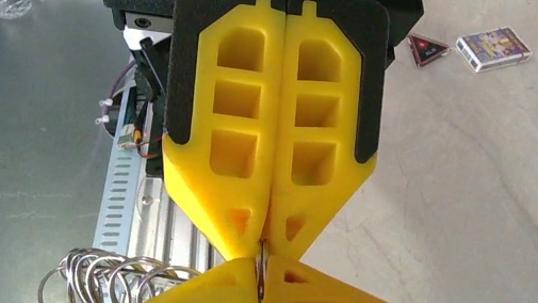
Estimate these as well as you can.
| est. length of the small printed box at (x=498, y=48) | 9.2 cm |
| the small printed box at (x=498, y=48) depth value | 61.2 cm |
